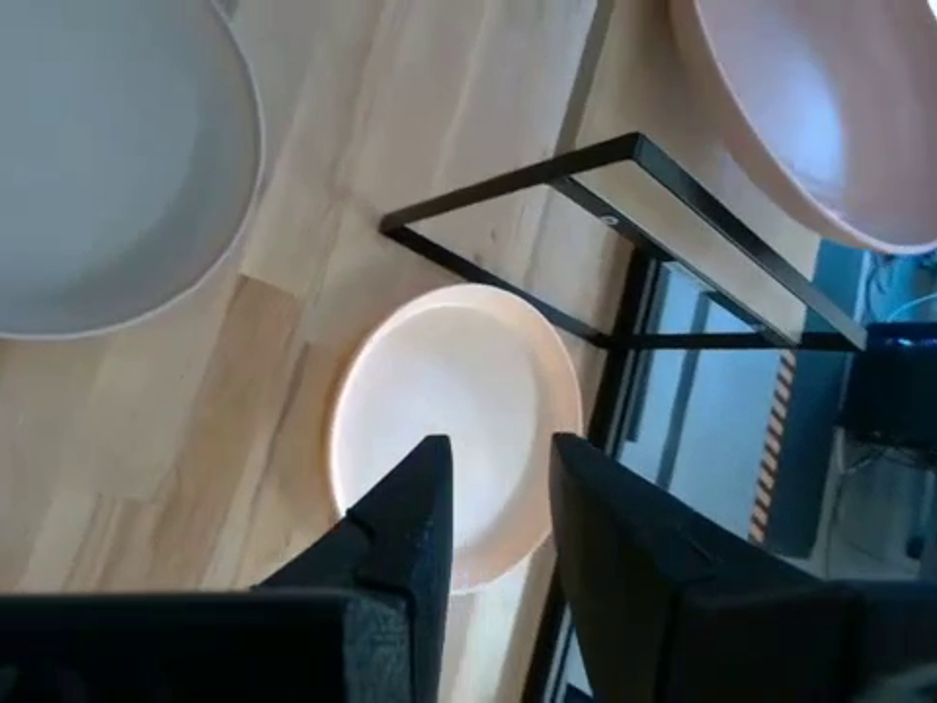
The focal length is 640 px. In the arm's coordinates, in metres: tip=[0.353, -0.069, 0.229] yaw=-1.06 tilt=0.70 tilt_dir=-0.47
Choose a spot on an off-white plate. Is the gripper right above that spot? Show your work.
Off-white plate: at (459, 373)
Going straight down, the gripper lands at: (183, 393)
Error right in the picture ≈ 0.165 m
Error up in the picture ≈ 0.007 m
Picture right, in the arm's axes = (cos(yaw), sin(yaw)) = (cos(-1.06), sin(-1.06)) = (0.489, -0.872)
Picture up, in the arm's axes = (-sin(yaw), cos(yaw)) = (0.872, 0.489)
Move = error right * picture right + error up * picture up = 0.165 * (0.489, -0.872) + 0.007 * (0.872, 0.489) = (0.087, -0.140) m
Target = tip + move = (0.353, -0.069) + (0.087, -0.140) = (0.440, -0.209) m
Length of the move = sqrt(0.087^2 + (-0.140)^2) = 0.165 m
Lined up (within 0.02 m)? 0.165 >= 0.02, so no
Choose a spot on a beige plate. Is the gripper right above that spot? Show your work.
Beige plate: at (822, 77)
Going straight down, the gripper lands at: (183, 393)
Error right in the picture ≈ 0.268 m
Error up in the picture ≈ 0.161 m
Picture right, in the arm's axes = (cos(yaw), sin(yaw)) = (cos(-1.06), sin(-1.06)) = (0.489, -0.872)
Picture up, in the arm's axes = (-sin(yaw), cos(yaw)) = (0.872, 0.489)
Move = error right * picture right + error up * picture up = 0.268 * (0.489, -0.872) + 0.161 * (0.872, 0.489) = (0.271, -0.155) m
Target = tip + move = (0.353, -0.069) + (0.271, -0.155) = (0.624, -0.224) m
Length of the move = sqrt(0.271^2 + (-0.155)^2) = 0.312 m
Lined up (within 0.02 m)? 0.312 >= 0.02, so no
